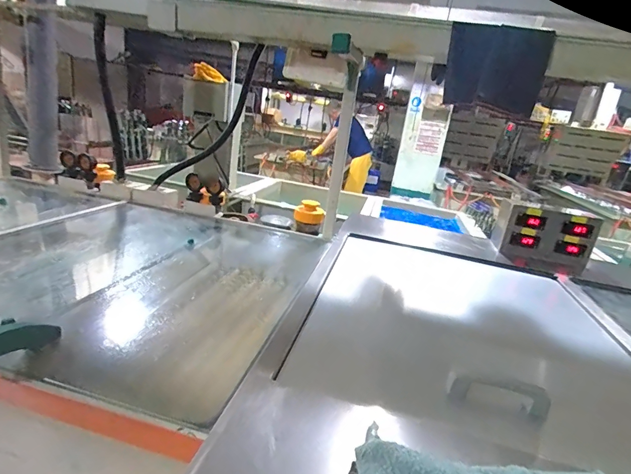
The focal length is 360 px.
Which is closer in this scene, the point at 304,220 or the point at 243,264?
the point at 243,264

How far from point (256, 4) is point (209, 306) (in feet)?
5.553

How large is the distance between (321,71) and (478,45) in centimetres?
55.9

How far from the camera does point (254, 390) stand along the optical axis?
51.4 centimetres

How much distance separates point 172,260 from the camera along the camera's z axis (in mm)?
1044

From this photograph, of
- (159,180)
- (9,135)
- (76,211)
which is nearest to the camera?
(76,211)

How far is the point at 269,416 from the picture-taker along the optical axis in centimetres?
46.4

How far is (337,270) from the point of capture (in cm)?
126.6

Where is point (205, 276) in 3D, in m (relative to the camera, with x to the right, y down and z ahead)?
(-0.400, 0.142, 1.323)

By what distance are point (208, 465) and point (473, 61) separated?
119.9 cm

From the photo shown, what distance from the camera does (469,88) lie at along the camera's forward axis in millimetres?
1158

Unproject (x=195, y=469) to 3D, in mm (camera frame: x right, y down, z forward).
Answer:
(-132, 255, 401)

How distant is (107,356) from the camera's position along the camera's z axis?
2.108 feet

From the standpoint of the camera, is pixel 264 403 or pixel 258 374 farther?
pixel 258 374

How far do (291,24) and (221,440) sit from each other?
120.1 centimetres

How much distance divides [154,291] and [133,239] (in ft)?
1.134

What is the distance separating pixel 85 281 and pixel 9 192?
0.774m

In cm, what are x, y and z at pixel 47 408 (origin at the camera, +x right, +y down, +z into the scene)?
(-40.3, 25.8, 54.9)

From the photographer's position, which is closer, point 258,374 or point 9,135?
point 258,374

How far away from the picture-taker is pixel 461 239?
58.22 inches

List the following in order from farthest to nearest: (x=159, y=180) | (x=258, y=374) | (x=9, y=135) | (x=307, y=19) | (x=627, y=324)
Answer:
(x=9, y=135), (x=159, y=180), (x=307, y=19), (x=627, y=324), (x=258, y=374)

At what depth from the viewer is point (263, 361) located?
0.588 meters

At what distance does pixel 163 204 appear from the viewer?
5.028ft
